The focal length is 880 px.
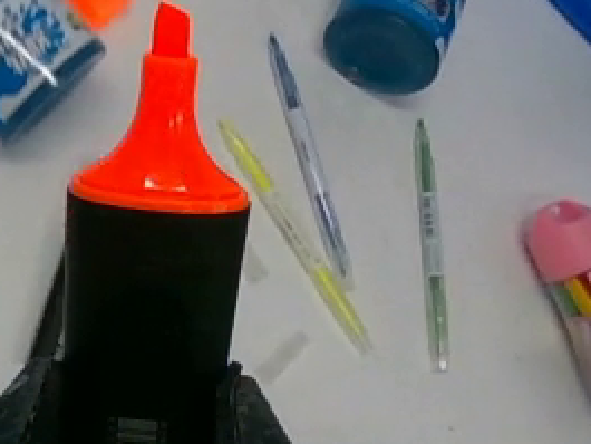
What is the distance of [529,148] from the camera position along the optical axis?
563mm

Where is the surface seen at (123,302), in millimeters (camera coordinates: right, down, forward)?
(-25, 12, 128)

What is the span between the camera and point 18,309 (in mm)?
390

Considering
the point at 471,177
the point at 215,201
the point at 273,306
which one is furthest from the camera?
the point at 471,177

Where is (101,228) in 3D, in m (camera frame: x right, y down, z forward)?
(-0.028, 0.001, 0.124)

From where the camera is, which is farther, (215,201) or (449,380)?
(449,380)

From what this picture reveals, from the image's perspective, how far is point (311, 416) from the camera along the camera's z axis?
0.45m

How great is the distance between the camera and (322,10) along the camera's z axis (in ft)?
1.68

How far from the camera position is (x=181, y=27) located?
123mm

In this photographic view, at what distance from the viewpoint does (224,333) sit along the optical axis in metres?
0.14

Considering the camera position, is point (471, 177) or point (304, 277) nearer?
point (304, 277)

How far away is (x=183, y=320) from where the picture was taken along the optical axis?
0.13 m

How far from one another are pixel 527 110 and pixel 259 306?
9.01 inches

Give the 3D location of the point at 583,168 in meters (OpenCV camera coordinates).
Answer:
(0.179, -0.032, 0.581)

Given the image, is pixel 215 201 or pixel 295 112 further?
pixel 295 112

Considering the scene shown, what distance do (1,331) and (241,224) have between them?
287 millimetres

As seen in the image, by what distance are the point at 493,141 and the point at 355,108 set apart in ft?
0.32

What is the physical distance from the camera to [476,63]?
1.832 feet

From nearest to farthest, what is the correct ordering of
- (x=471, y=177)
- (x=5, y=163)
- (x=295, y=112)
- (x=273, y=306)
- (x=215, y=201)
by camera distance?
(x=215, y=201) → (x=5, y=163) → (x=273, y=306) → (x=295, y=112) → (x=471, y=177)

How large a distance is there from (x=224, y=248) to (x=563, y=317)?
1.444ft

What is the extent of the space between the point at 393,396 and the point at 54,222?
203 millimetres

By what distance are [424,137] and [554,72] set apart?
11.8cm

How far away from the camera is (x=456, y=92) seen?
545mm
